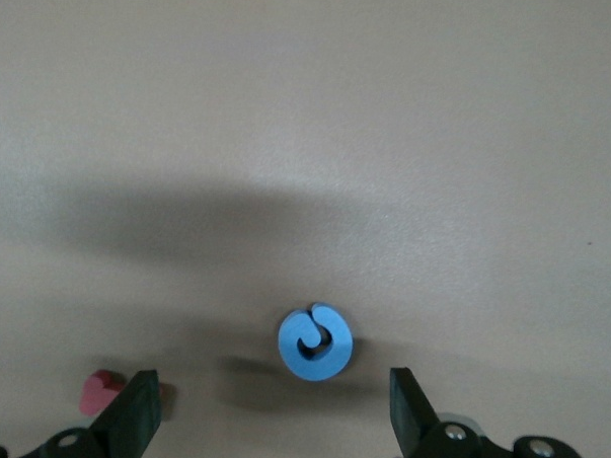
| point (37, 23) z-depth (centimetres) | 16.6 |
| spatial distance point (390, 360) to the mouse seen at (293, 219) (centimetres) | No mouse in this image. |
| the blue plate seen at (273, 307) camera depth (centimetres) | Not in the image. |
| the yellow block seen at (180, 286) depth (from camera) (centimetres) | Not in the image. |
